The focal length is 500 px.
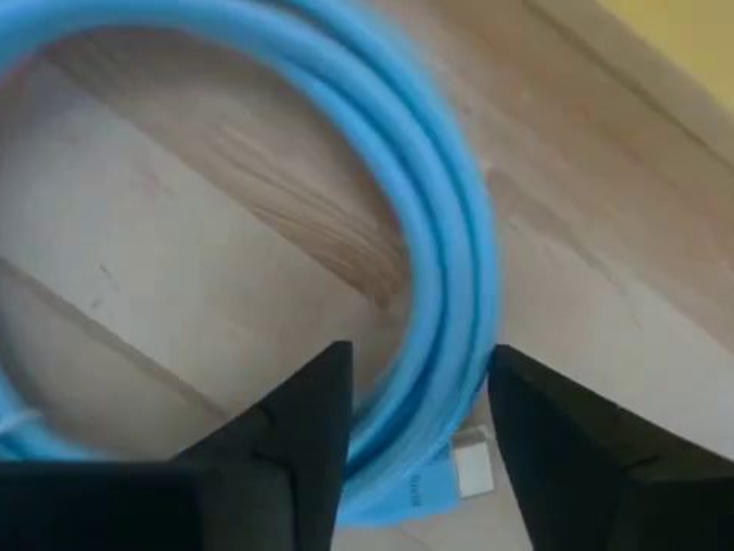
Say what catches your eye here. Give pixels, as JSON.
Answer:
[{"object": "blue cable coil", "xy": [451, 262]}]

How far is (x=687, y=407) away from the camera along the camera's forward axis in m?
0.13

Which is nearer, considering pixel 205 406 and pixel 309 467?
pixel 309 467

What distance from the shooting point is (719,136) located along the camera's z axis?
11.9cm

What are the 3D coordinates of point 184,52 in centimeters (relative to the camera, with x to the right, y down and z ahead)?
(-4.2, -5.1, 11.5)

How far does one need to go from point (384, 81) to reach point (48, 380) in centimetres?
10.7

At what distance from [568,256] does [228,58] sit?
0.09m

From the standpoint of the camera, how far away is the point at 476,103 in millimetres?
117

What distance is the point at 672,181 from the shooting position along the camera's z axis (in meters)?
0.12

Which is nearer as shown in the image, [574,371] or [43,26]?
[43,26]

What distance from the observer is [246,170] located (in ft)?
0.39

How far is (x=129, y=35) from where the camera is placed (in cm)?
11.4

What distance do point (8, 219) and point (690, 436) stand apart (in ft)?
0.59

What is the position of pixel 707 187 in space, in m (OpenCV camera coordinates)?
(0.084, -0.022, 0.120)

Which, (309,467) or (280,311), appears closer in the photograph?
(309,467)

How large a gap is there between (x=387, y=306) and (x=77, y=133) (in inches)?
3.29

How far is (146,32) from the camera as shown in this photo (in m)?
0.11

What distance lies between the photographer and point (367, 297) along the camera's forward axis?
12.2cm
